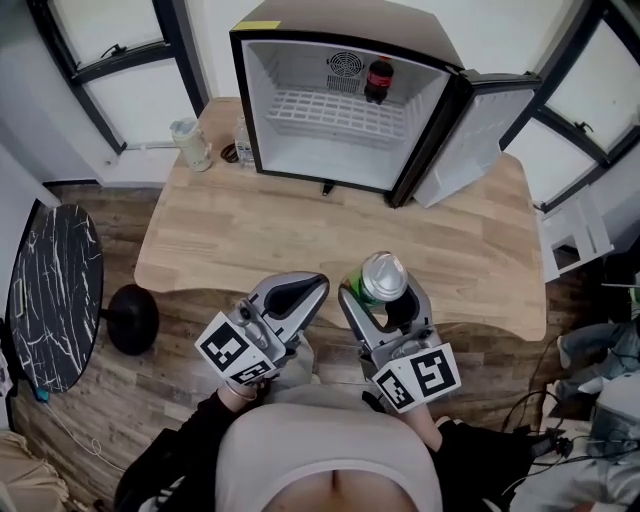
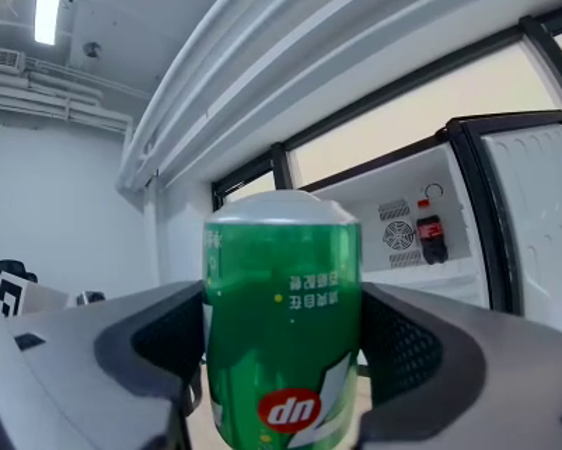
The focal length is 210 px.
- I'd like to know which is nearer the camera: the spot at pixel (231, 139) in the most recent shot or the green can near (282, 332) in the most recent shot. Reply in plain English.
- The green can near (282, 332) in the most recent shot, I think.
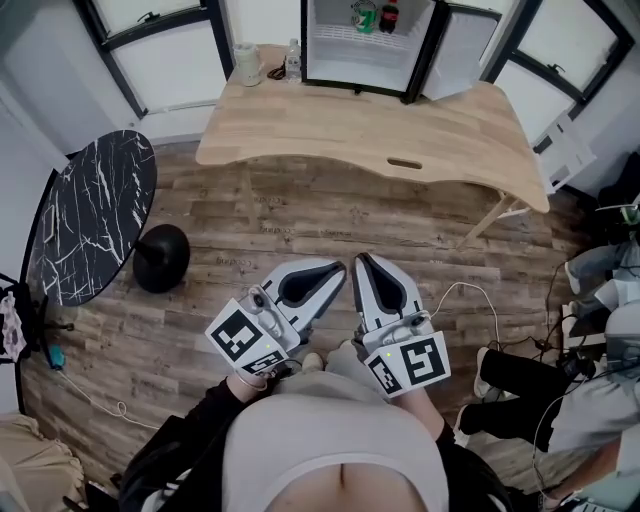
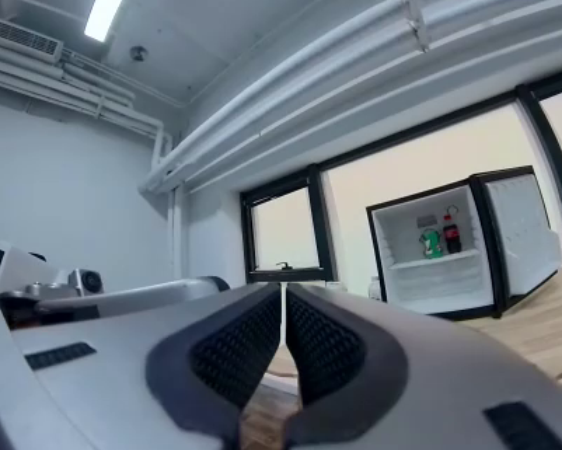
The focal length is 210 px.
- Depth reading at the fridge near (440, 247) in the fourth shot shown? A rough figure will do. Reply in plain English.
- 0.8 meters.
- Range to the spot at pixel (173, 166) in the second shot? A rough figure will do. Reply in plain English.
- The camera is 2.0 meters from the spot at pixel (173, 166) in the second shot.
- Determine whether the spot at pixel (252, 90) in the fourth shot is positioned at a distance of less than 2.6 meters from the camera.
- Yes
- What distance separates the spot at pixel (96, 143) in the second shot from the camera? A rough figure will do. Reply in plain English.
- Approximately 1.9 meters.
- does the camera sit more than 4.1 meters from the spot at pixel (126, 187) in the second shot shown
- No
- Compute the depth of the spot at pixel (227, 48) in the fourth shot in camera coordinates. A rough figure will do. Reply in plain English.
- Roughly 1.8 meters.
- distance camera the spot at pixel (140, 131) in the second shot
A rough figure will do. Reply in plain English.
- 1.2 meters, roughly.
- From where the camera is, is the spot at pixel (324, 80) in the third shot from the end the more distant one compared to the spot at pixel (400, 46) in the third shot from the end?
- Yes
